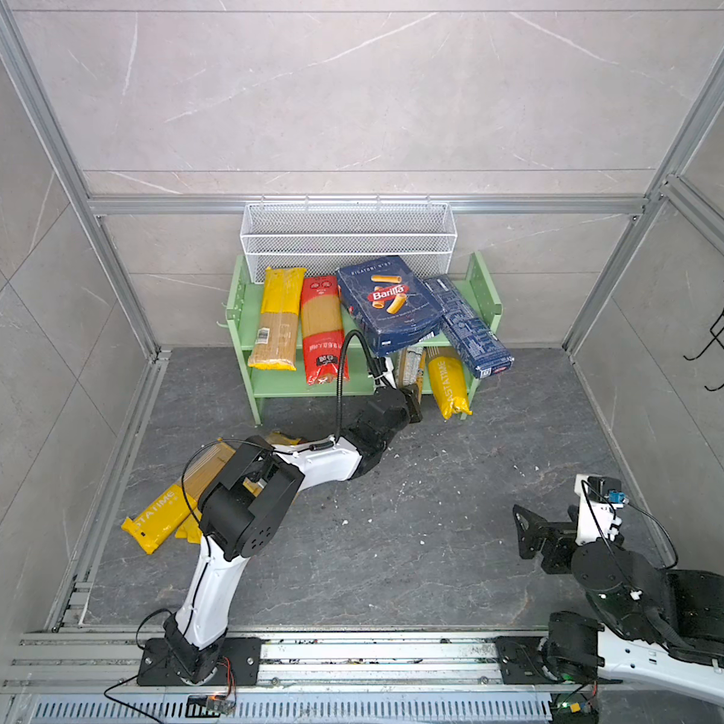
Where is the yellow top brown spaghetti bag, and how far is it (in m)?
(277, 335), 0.826 m
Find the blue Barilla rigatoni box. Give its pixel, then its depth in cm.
(397, 308), 83.4 cm
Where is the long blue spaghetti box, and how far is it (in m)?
(485, 356), 0.782 m
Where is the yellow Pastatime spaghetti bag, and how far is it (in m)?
(447, 377), 0.942 m
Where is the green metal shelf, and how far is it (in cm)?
(487, 301), 82.3 cm
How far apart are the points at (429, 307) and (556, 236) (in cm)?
42.4
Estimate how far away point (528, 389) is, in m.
1.142
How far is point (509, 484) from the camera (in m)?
0.972
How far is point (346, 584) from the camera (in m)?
0.836
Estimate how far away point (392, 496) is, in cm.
95.2
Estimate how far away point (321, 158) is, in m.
0.872
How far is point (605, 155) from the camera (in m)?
0.880
